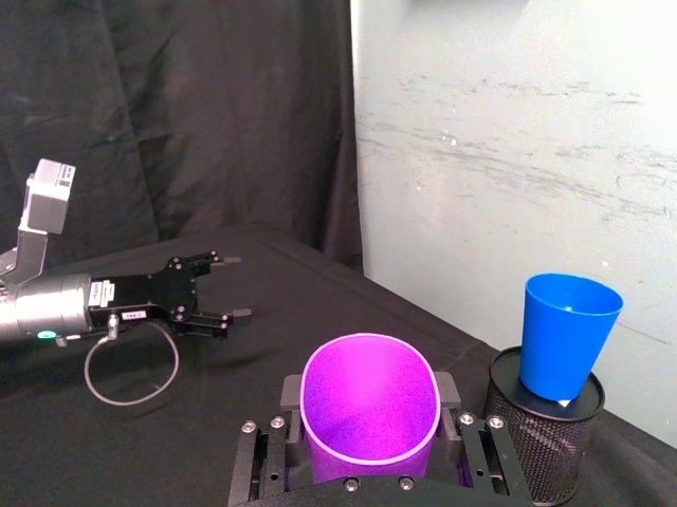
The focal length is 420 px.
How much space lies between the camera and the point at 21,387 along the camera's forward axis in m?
0.46

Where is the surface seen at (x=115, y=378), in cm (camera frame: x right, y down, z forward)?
(-25.2, 14.2, 46.9)

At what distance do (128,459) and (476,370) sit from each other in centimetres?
37.1

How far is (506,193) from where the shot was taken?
754 millimetres

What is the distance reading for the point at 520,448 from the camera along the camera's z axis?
317mm

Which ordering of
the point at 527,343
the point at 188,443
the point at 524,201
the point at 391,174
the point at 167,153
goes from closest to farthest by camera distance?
the point at 527,343 < the point at 188,443 < the point at 524,201 < the point at 167,153 < the point at 391,174

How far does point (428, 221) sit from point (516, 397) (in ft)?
2.12

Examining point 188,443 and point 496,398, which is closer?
point 496,398

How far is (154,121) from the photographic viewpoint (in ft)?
2.48

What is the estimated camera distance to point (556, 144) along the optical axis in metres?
0.66

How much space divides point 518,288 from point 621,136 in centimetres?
31.3

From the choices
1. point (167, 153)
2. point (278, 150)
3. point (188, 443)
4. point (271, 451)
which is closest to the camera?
point (271, 451)

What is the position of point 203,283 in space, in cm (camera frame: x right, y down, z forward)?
(-21.7, 4.8, 67.5)

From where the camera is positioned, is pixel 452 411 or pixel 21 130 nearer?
pixel 452 411

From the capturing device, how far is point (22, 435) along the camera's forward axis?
401mm

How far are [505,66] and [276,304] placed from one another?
21.42 inches

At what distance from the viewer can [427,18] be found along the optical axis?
0.79 m

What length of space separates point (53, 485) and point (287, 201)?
0.70m

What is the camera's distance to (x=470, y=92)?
76.0cm

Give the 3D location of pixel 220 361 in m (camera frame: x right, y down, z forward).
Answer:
(-0.140, 0.129, 0.499)

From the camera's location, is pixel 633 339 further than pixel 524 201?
No

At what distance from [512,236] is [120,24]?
2.502 ft

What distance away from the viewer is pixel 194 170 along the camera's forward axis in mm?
832
